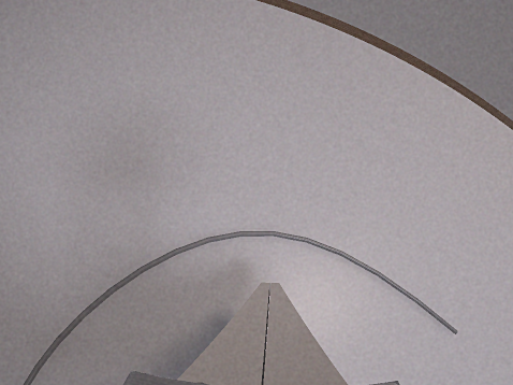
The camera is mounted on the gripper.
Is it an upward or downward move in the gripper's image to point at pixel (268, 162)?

up

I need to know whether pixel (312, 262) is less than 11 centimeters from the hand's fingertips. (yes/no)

Yes.

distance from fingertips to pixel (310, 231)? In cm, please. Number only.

8.1

